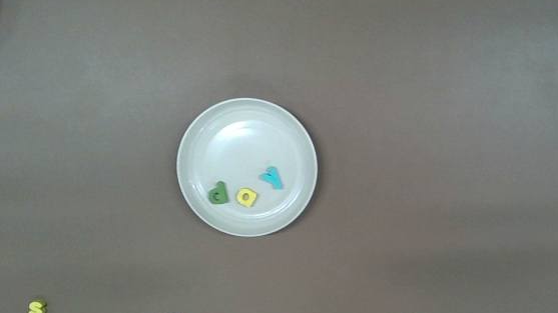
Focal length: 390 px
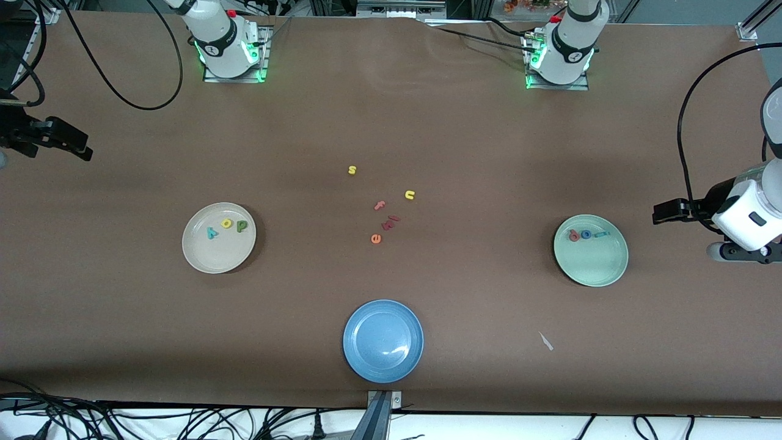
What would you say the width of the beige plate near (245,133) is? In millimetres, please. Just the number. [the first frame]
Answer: 202
